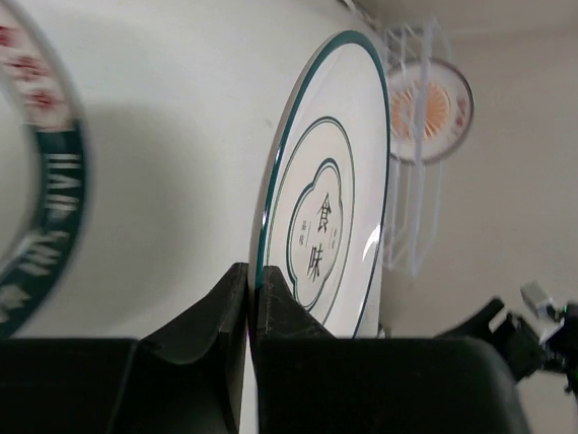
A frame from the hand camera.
- Kindly provide the distance between the spot at pixel 235,54 and the spot at pixel 570,51. Use mm.
- It comes to 784 mm.
- Camera distance of the spot at pixel 235,54 in mm?
- 358 mm from the camera.
- distance camera the spot at pixel 306,329
Use mm.
- Roughly 85 mm.
- Would you say the spot at pixel 570,51 lies more than 500 mm from where the camera is? Yes or no?
- yes
- Say which is nearer to the lens: the spot at pixel 100,7 or the spot at pixel 455,269.
- The spot at pixel 100,7 is nearer.
- I'd like to know the distance between the spot at pixel 100,7 and the spot at pixel 291,23. Use mm.
- I get 261 mm.
